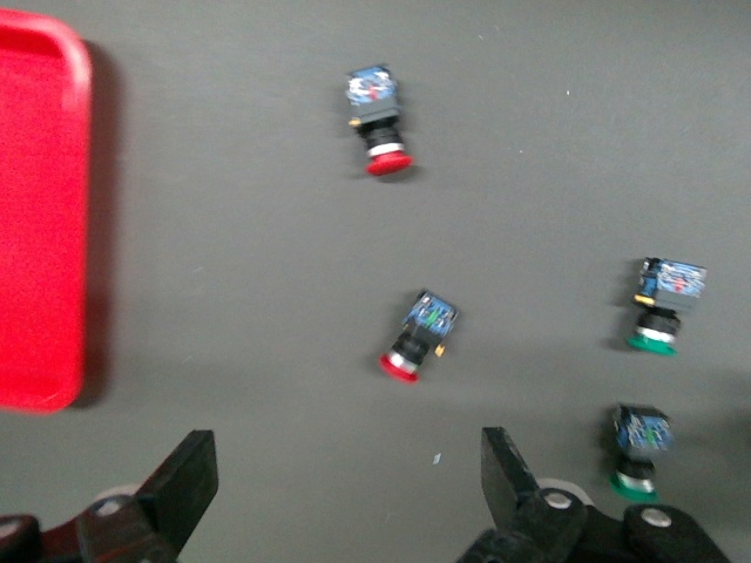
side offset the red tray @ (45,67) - Left: 27.0 centimeters
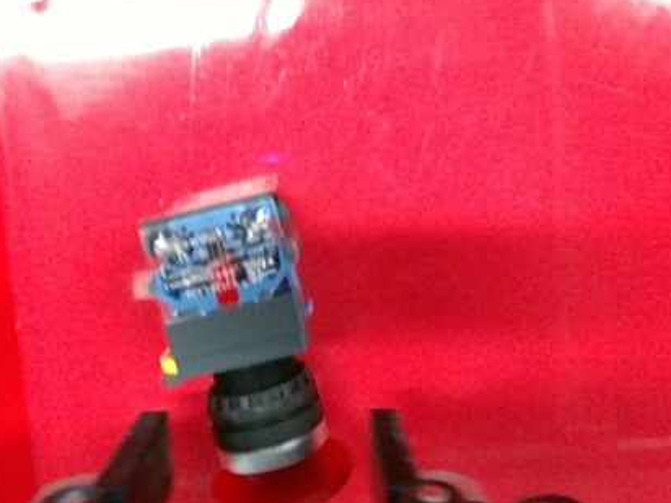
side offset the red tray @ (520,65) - Right: 6.8 centimeters
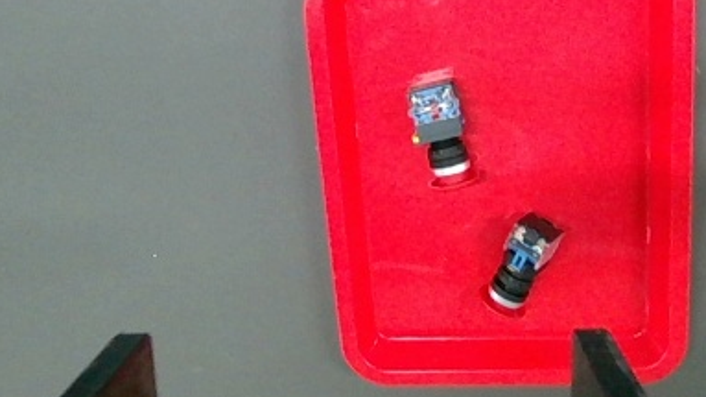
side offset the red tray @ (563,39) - Right: 11.9 centimeters
